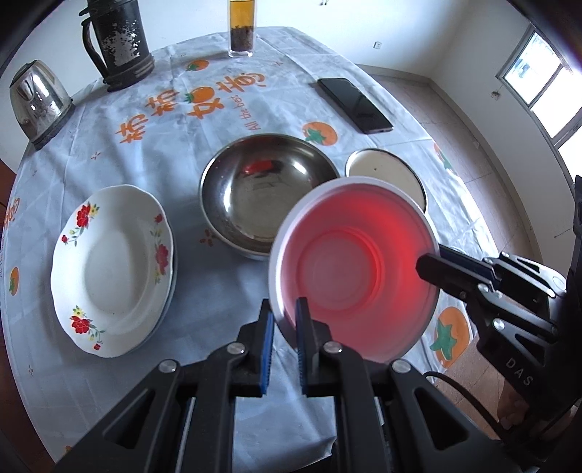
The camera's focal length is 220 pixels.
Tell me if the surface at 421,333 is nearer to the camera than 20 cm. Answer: yep
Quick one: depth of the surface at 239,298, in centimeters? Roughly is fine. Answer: 21
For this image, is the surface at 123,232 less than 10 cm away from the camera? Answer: nope
